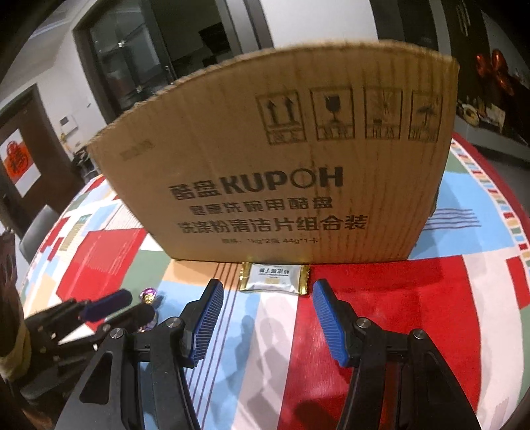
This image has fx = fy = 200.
The silver packet and the tall brown cardboard box differ in depth, and the closer of them is the tall brown cardboard box.
